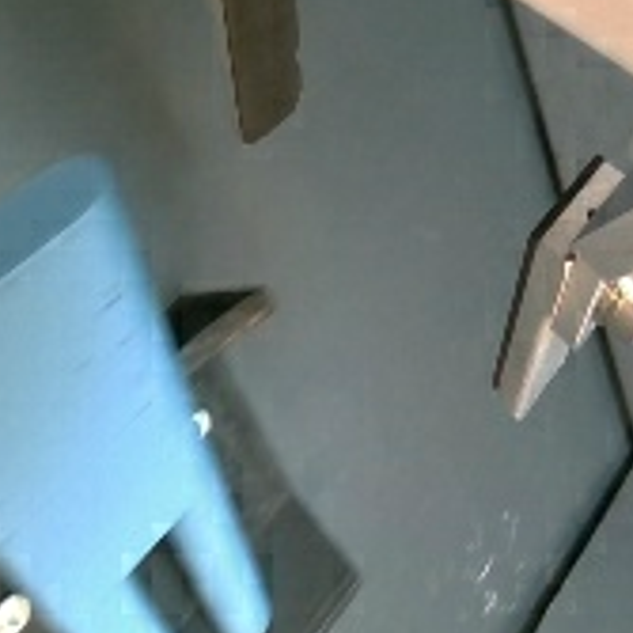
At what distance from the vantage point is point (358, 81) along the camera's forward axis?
0.895 ft

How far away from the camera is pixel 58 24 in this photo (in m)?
0.21

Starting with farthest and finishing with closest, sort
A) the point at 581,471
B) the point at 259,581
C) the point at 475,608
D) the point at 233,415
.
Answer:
the point at 581,471
the point at 475,608
the point at 233,415
the point at 259,581

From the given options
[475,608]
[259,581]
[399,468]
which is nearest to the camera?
[259,581]

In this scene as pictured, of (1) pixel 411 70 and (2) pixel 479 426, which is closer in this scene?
(1) pixel 411 70

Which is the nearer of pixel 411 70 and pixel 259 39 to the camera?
pixel 259 39

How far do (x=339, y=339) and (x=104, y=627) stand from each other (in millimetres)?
140

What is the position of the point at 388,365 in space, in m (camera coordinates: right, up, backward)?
(0.035, -0.018, -0.282)

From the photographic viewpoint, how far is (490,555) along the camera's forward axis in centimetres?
31.5

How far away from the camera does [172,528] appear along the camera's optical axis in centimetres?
17.2

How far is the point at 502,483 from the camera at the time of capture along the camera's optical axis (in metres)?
0.32

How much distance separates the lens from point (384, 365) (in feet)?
0.92

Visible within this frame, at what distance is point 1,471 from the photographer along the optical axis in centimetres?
12.2

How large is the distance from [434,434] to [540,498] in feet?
0.29

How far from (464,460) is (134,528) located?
0.20 meters

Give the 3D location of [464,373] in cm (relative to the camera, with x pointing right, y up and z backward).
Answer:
(7.8, -2.2, -30.5)

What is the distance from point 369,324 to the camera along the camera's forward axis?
0.906ft

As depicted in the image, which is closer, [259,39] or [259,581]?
[259,39]

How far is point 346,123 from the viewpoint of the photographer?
27.0 cm

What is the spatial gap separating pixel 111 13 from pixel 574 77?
23.2cm

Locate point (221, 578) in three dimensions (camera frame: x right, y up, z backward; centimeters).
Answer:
(-3.1, -6.4, -19.2)

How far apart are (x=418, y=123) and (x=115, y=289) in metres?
0.20
